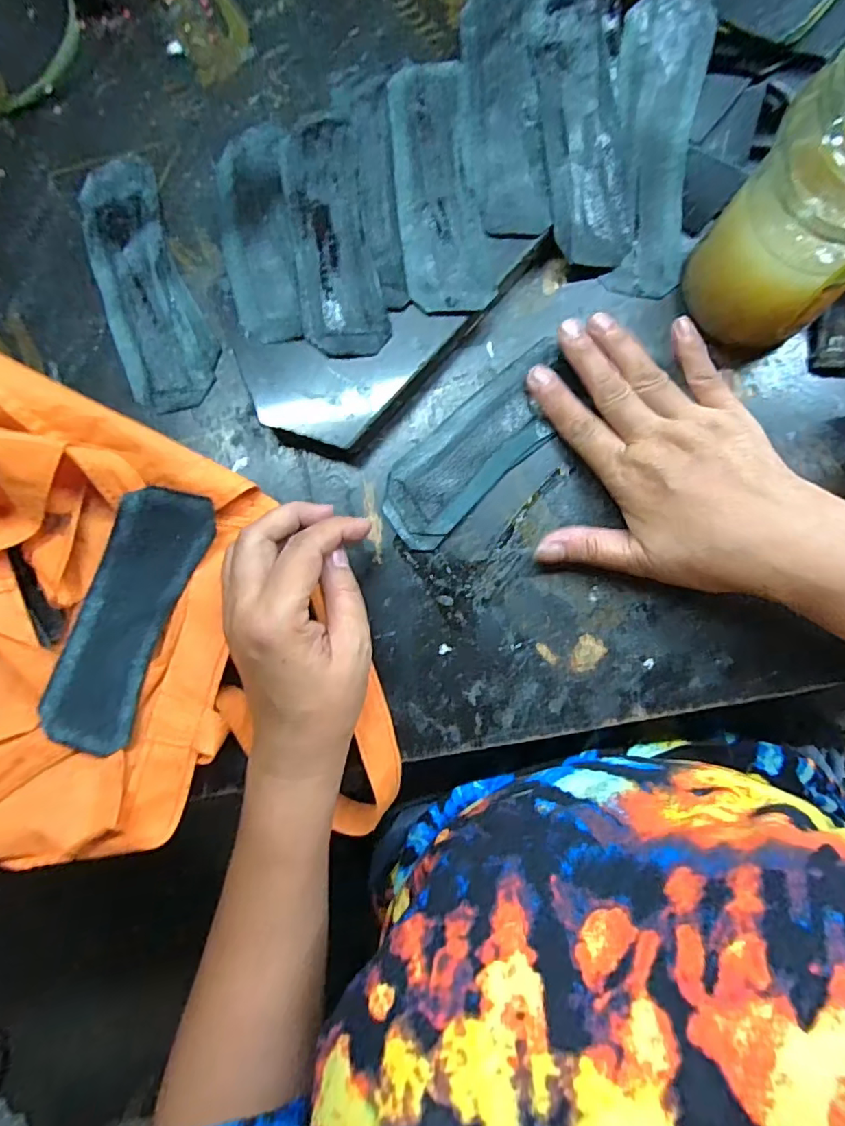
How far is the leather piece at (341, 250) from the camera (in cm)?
31.9
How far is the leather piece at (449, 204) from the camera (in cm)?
31.5
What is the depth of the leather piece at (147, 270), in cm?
34.9
